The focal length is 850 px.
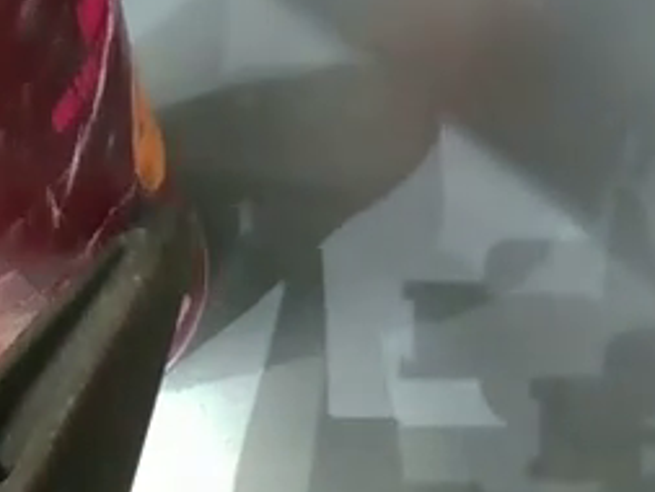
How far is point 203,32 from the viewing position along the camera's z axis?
0.822 feet

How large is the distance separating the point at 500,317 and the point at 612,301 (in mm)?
32

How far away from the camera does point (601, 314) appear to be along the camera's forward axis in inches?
8.76

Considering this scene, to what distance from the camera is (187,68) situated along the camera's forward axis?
0.807 feet

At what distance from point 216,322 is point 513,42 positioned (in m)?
0.121

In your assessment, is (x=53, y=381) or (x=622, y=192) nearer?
(x=53, y=381)

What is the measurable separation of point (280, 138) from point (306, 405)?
7.4 centimetres

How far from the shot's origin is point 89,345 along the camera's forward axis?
98 mm

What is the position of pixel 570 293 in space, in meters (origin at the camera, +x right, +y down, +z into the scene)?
(0.066, 0.013, 0.224)

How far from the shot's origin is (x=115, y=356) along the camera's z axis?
0.099 m

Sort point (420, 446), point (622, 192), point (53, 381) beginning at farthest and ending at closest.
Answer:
point (622, 192), point (420, 446), point (53, 381)

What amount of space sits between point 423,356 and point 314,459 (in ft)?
0.122

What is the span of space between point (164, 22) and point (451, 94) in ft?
0.274

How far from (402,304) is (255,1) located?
10.1 cm

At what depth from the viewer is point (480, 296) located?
0.733 feet

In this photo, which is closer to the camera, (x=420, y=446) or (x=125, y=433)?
(x=125, y=433)

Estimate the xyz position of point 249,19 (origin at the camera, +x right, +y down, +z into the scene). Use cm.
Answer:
(-2.1, -6.5, 25.3)

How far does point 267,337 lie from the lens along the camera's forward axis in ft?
0.715

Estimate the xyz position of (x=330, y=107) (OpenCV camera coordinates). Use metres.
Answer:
(0.002, -0.038, 0.243)

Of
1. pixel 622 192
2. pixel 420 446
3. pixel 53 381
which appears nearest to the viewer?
pixel 53 381

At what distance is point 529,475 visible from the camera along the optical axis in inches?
8.14

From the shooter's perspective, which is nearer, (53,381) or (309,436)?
(53,381)

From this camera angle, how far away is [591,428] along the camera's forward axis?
21.1 centimetres
